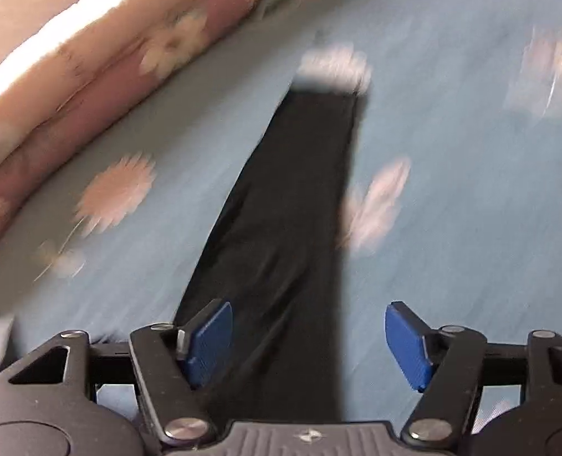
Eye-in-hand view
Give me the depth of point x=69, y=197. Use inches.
It's roughly 22.4 inches from the lens.
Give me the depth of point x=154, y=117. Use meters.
Point x=154, y=117 sits about 0.618 meters away.
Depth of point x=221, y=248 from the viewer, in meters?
Point x=221, y=248 sits about 0.402 meters away.
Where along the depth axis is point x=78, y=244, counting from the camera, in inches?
Looks like 19.3 inches.
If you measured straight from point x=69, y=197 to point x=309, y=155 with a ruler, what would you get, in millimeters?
Around 391 millimeters, point to point.
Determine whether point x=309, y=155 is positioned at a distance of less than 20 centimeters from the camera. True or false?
false
